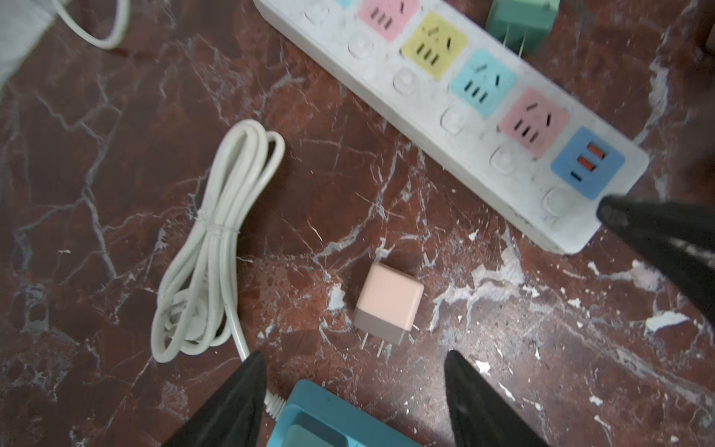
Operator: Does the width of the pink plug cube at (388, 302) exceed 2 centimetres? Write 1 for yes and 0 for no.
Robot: 1
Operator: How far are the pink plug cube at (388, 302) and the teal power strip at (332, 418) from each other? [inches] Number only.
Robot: 3.6
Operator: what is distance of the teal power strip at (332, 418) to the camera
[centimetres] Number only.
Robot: 18.2
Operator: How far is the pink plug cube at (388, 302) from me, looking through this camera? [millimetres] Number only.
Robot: 176
